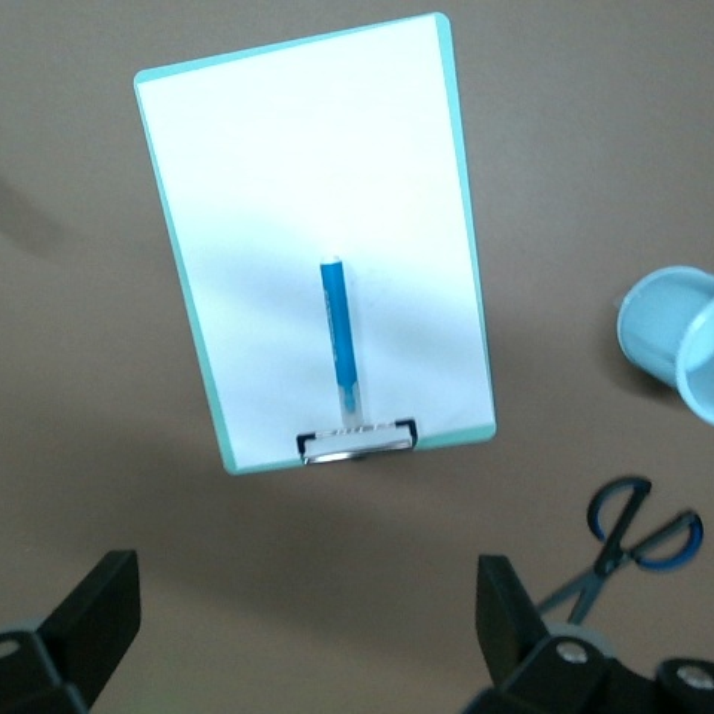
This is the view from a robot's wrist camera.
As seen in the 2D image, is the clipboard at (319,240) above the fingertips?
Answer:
yes
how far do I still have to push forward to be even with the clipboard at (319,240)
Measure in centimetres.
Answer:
27.6 cm
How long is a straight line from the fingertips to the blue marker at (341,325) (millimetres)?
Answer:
278 mm
